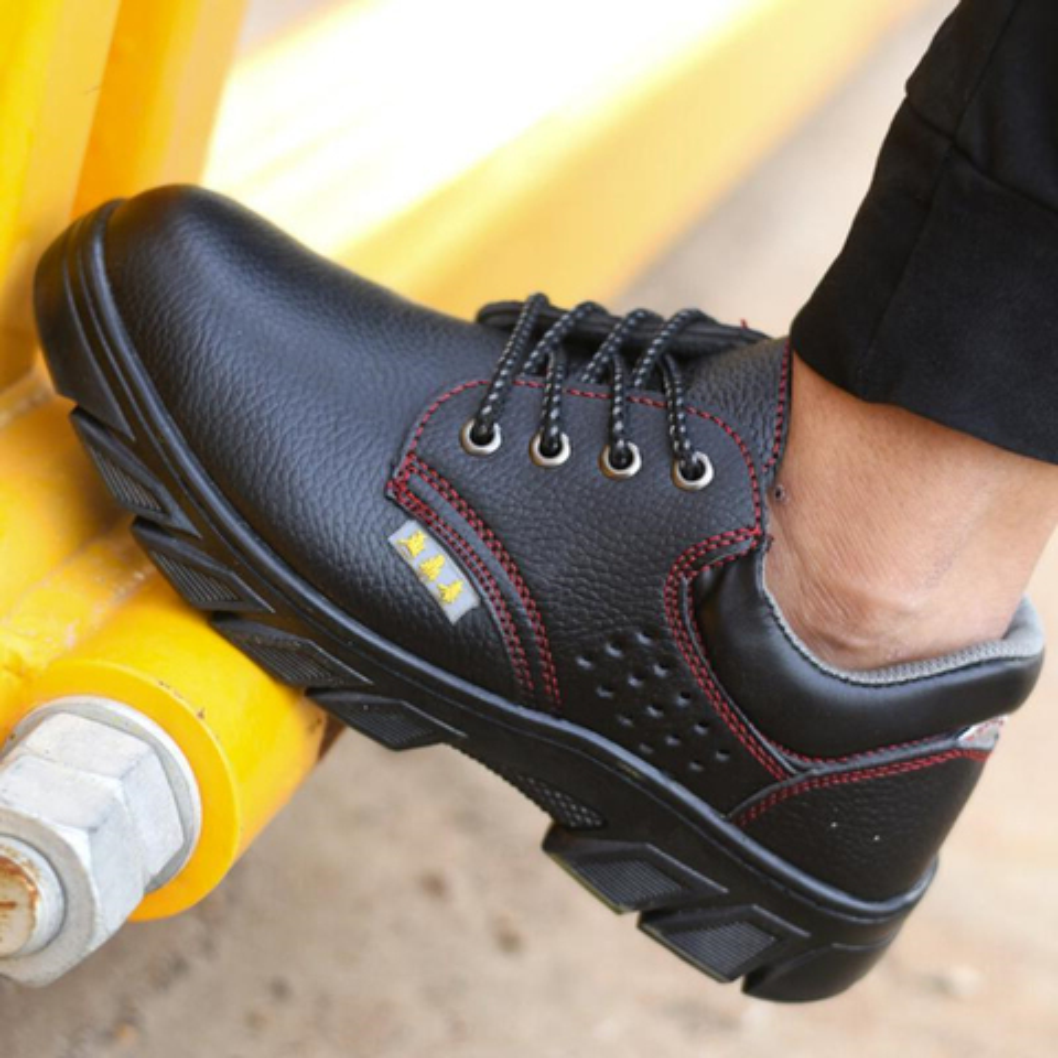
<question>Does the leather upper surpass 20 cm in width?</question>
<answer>no</answer>
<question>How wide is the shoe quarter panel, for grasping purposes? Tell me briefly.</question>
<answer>My estimate is 7.6 cm.</answer>
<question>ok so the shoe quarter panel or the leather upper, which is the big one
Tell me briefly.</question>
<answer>my pick is the leather upper</answer>
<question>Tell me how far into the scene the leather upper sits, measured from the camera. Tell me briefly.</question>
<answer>Its depth is about 69.8 cm.</answer>
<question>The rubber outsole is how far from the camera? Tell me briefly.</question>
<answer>Depth: 70.9 cm.</answer>
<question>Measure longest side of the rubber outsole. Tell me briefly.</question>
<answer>About 28.5 cm, I think.</answer>
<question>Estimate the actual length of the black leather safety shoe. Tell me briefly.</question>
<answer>My estimate is 28.8 cm.</answer>
